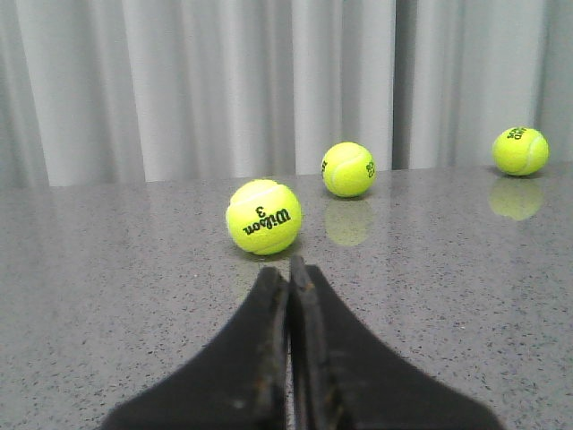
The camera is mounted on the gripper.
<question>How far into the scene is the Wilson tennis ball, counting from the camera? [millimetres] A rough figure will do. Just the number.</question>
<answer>367</answer>
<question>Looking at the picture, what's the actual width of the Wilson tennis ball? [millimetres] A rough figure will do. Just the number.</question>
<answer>67</answer>
